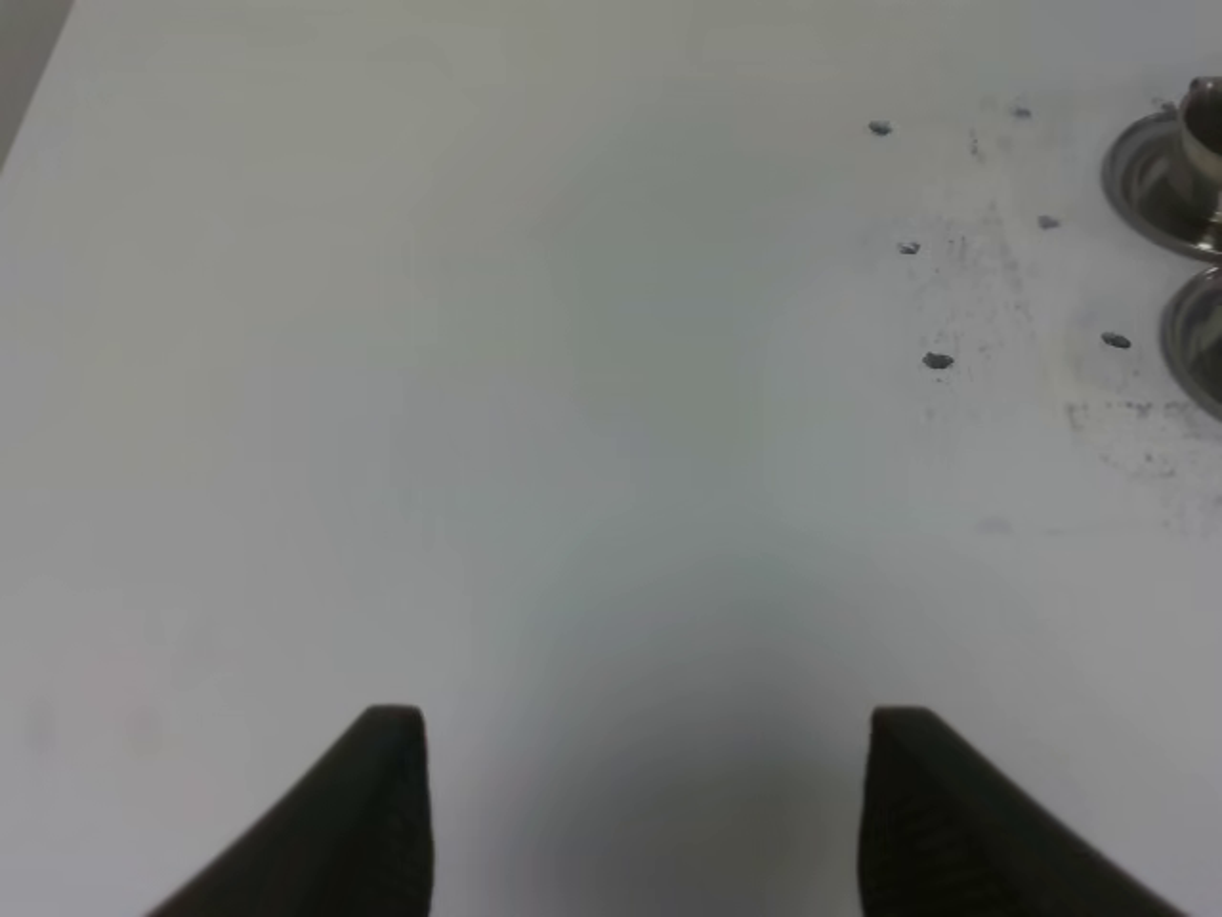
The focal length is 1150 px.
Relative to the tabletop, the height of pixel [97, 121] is 0.000 m.
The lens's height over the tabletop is 0.347 m.
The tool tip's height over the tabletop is 0.229 m.
